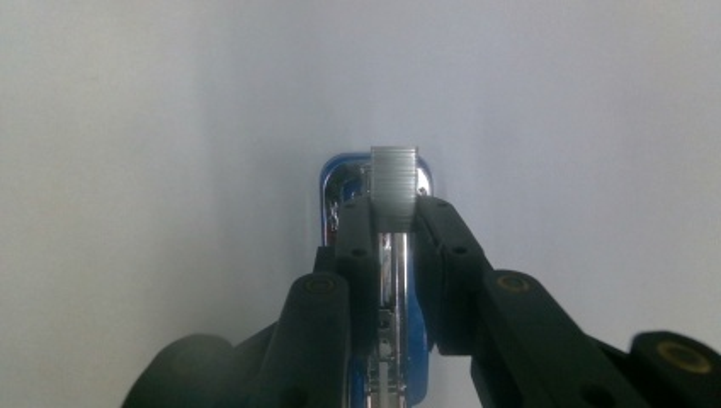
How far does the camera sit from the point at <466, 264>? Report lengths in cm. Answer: 7.3 centimeters
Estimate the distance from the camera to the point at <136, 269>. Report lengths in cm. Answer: 20.1 centimeters
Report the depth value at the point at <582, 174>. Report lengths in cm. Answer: 19.6 centimeters
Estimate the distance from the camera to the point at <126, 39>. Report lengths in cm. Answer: 19.2 centimeters
